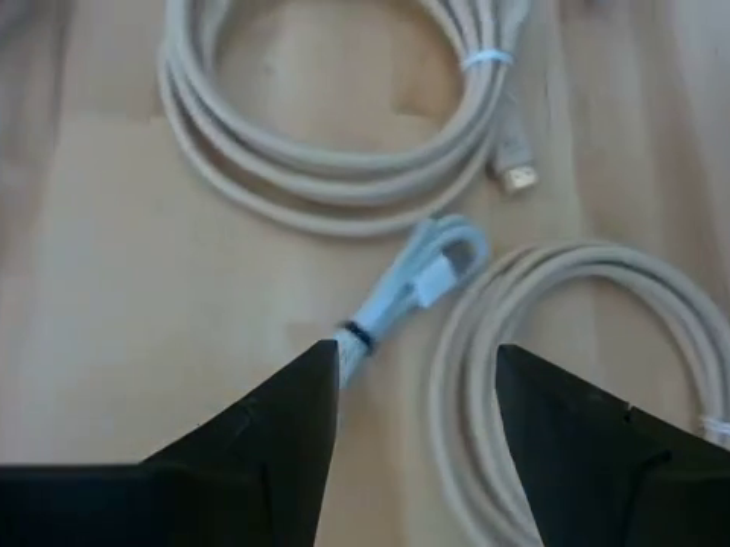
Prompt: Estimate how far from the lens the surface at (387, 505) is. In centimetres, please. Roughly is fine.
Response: 18 cm

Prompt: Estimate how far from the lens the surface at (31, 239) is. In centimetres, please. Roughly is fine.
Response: 17 cm

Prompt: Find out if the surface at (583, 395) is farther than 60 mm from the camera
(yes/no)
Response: Yes

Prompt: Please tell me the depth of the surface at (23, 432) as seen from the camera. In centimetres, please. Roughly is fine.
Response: 16 cm

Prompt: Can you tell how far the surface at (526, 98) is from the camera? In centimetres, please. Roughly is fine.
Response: 23 cm

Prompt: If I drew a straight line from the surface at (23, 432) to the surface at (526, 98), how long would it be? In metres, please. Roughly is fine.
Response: 0.24 m

